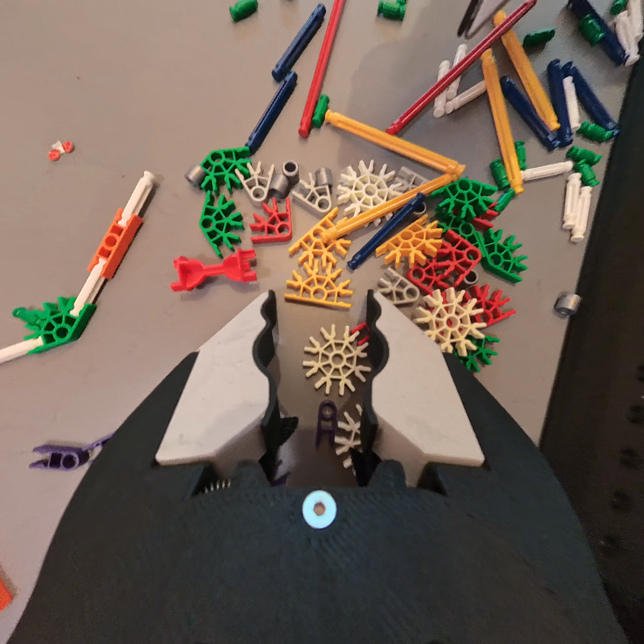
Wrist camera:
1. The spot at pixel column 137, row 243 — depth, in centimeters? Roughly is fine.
15 cm
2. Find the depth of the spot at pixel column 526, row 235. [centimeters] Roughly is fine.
16 cm
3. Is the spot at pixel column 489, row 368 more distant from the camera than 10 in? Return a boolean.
false
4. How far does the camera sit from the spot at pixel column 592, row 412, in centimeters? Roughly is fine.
14 cm
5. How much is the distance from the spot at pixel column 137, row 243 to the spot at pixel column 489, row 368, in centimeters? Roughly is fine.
21 cm
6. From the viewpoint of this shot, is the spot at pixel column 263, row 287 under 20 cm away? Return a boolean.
true
